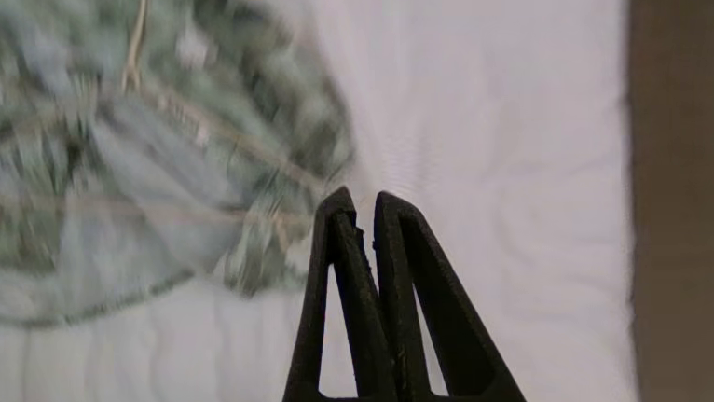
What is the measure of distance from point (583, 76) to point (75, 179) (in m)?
0.47

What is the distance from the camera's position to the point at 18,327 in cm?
53.4

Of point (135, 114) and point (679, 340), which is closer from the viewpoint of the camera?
point (135, 114)

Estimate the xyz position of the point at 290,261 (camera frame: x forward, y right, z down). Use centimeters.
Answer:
(52.5, -6.0, 5.4)

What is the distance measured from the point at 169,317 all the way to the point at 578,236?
1.215 feet

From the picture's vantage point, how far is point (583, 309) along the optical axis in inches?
20.55

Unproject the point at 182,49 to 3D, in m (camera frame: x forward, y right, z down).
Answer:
(0.498, -0.147, -0.126)

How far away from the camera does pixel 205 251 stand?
0.51m

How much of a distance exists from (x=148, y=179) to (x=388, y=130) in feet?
0.70

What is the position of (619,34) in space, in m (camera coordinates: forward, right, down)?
(0.554, 0.234, -0.149)

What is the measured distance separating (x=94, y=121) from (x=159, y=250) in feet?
0.41

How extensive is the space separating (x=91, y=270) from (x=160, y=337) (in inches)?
3.50

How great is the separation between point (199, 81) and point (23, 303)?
0.27m

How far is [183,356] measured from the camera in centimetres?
53.1

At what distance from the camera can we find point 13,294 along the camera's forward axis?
1.753ft

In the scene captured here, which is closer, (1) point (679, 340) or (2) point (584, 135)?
(2) point (584, 135)

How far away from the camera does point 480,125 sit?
1.736ft

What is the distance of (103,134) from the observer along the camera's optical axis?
1.650ft

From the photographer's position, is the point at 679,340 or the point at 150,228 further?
the point at 679,340

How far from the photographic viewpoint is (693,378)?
1110 millimetres

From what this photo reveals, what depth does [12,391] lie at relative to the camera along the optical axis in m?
0.53
